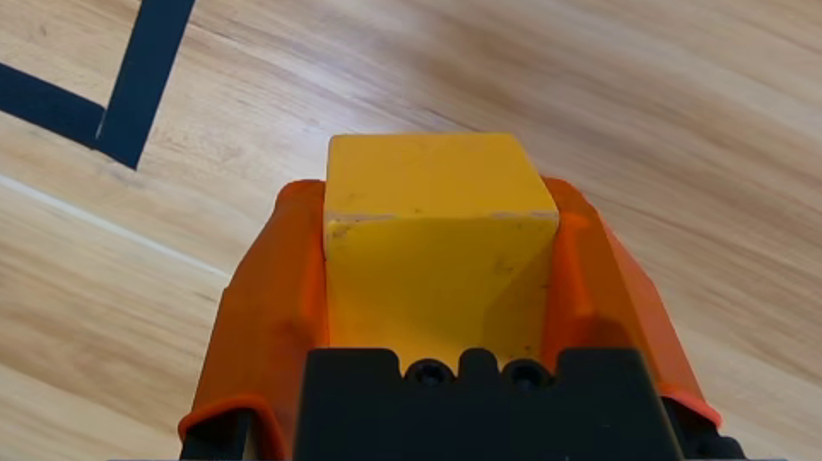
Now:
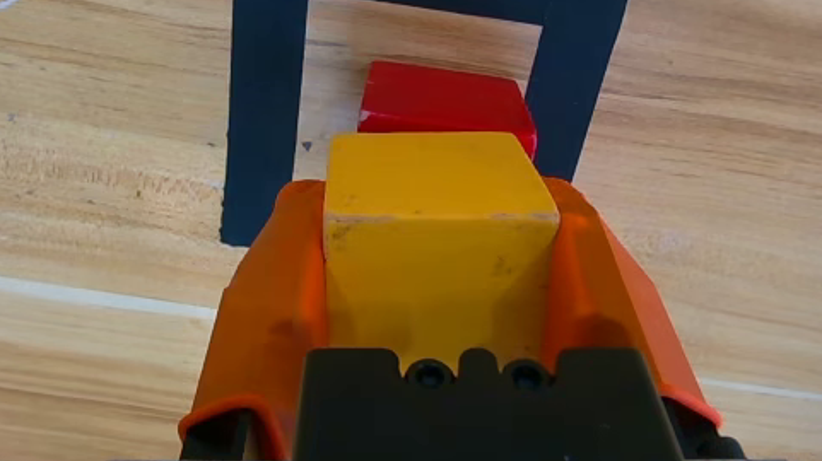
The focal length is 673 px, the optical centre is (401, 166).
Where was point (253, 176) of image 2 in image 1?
out of view
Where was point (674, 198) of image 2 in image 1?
[236, 120]
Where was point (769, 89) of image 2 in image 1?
[302, 50]
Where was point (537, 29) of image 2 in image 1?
out of view
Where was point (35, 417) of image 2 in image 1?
out of view
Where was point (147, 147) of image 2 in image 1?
out of view
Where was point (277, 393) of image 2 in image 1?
on the gripper
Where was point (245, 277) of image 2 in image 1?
on the gripper
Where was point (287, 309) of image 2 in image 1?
on the gripper
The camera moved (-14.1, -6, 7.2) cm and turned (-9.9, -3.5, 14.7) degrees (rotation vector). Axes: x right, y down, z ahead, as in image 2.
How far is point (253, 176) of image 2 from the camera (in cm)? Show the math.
Same point in image 1: out of view, so can't triangulate
Estimated depth ≈ 20.0 cm
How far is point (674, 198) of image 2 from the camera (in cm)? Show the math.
Same point in image 1: (236, 120)
Lens distortion: small
Corrected for the turn = (236, 120) rotated by (9.9, 3.5, -14.7) degrees = (254, 42)
Disparity in x = 254 - 674 = -420 px
Pixels from centre = 254 - 401 = -147 px
Depth = (focal length × move right - pixels from centre × move ahead) / disparity = (673 × (-14.1) - (-147) × 7.2) / (-420) = (-9489.3 - (-1058.4)) / (-420) = -8430.9 / (-420) = 20.1 cm
